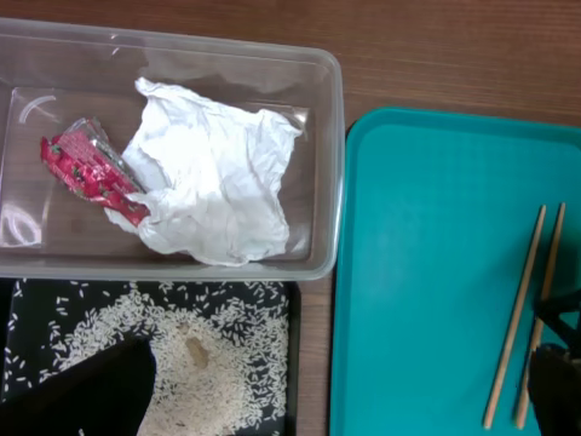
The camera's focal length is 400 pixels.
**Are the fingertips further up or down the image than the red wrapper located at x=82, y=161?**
In the image, the fingertips appear further down.

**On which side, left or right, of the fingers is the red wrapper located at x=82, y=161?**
I'd say left.

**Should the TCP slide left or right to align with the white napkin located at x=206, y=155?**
Should be left.

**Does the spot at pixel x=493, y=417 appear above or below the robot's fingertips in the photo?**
The spot at pixel x=493, y=417 appears below the robot's fingertips in the photo.

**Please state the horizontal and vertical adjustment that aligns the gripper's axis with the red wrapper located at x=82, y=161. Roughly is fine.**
The sideways and vertical offset from the gripper's axis to the red wrapper located at x=82, y=161 is 0.23 m left and 0.03 m down.

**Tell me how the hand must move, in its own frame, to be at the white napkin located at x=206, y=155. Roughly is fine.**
Shift 0.13 m left, 0.04 m down and 0.29 m forward.

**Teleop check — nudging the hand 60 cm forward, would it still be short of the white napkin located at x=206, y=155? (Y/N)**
N

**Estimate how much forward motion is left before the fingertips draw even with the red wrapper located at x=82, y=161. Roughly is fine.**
That'd be 0.26 m.

